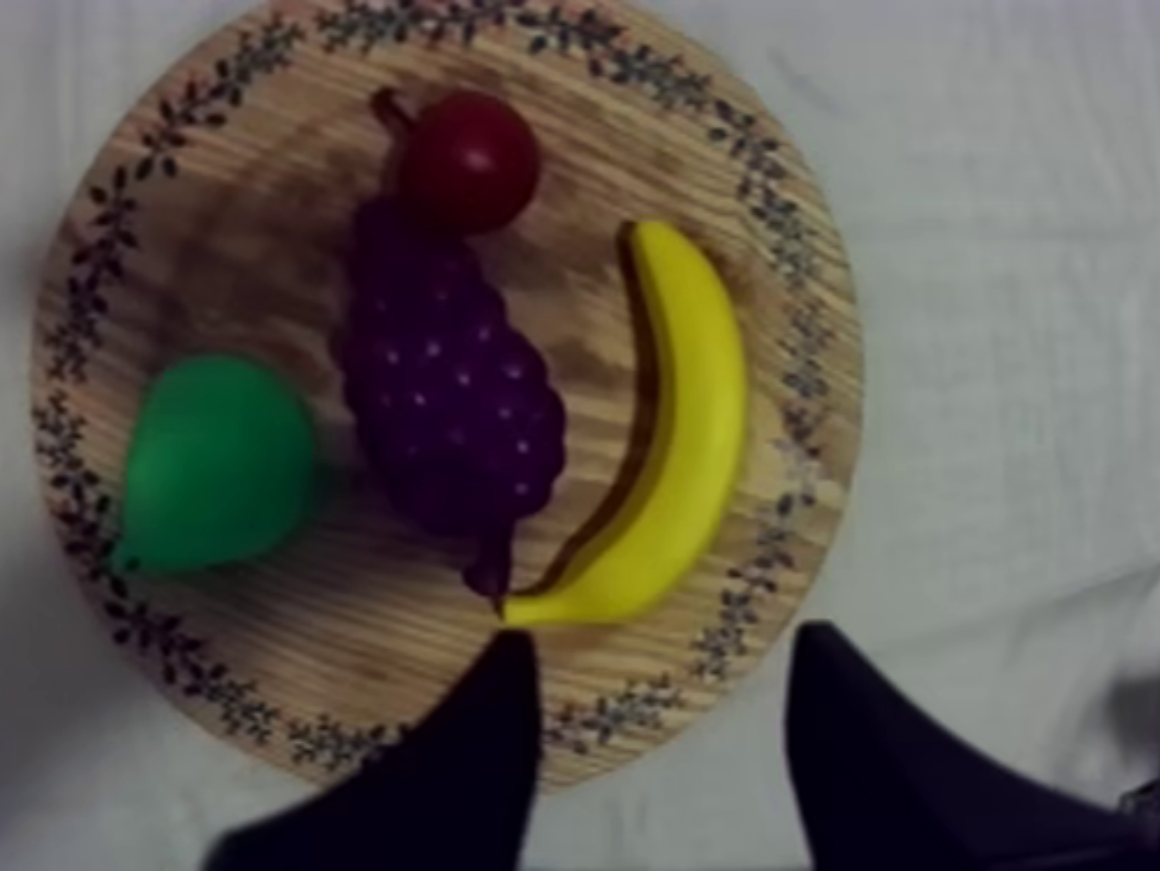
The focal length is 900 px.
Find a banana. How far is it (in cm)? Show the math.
Pixel: (667, 443)
Edge pixels: (594, 621), (714, 268)
Span in pixels = sqrt((714 - 594)^2 + (621 - 268)^2) = 373 px
True span ≈ 13.5 cm
Depth = focal length * true span / span in pixels = 900 * 13.5 / 373 = 32.6 cm
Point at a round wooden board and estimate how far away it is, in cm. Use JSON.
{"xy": [332, 580], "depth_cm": 32.3}
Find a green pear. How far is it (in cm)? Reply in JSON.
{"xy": [218, 462], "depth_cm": 25.4}
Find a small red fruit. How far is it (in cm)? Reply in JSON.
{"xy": [473, 158], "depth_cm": 27.6}
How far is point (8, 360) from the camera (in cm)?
28.4
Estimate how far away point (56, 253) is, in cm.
27.7
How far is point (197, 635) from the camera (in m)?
0.305
